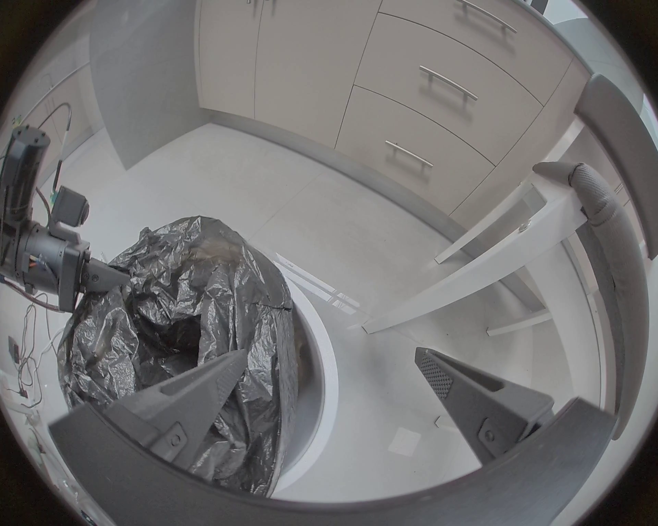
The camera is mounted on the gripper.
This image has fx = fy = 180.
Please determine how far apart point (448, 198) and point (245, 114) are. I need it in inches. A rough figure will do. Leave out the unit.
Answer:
33
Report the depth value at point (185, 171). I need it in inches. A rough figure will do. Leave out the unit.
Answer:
20
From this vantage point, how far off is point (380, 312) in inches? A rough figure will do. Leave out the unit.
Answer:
17
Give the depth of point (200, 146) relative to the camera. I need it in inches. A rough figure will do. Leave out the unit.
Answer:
23
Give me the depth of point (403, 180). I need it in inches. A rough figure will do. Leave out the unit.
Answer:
20
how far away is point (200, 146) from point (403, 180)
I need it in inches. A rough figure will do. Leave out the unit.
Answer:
34
